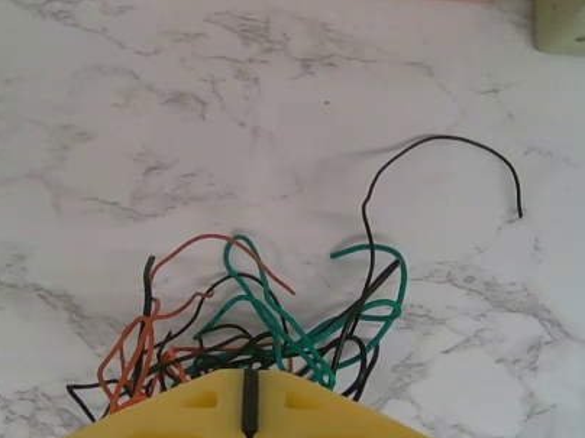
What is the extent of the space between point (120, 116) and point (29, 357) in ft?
0.45

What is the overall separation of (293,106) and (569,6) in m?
0.15

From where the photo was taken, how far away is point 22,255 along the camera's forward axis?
288 mm

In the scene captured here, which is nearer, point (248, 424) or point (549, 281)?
point (248, 424)

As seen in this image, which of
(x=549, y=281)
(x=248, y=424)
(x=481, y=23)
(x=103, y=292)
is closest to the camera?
(x=248, y=424)

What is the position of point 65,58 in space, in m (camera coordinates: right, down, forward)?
(-0.128, -0.091, 0.311)

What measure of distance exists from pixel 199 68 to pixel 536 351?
236 mm

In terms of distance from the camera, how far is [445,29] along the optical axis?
33.2 cm

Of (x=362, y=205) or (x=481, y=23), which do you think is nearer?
(x=362, y=205)

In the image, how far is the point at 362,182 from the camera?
0.31 metres

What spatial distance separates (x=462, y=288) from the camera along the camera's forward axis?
30.4 cm

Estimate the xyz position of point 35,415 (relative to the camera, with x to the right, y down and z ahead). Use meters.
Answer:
(-0.130, 0.100, 0.273)

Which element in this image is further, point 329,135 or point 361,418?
point 329,135

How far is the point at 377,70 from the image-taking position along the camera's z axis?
324mm

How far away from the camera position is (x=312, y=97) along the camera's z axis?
1.043 feet

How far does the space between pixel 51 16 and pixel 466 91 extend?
240 millimetres

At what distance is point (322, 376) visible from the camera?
10.93 inches

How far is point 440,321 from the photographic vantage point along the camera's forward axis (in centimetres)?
30.0

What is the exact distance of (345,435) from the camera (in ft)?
0.24

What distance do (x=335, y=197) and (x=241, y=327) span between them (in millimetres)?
86

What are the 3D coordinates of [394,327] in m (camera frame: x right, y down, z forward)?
(0.052, 0.056, 0.297)

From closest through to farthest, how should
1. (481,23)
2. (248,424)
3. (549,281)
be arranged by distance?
(248,424)
(549,281)
(481,23)

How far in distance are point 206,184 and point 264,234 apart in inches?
1.64
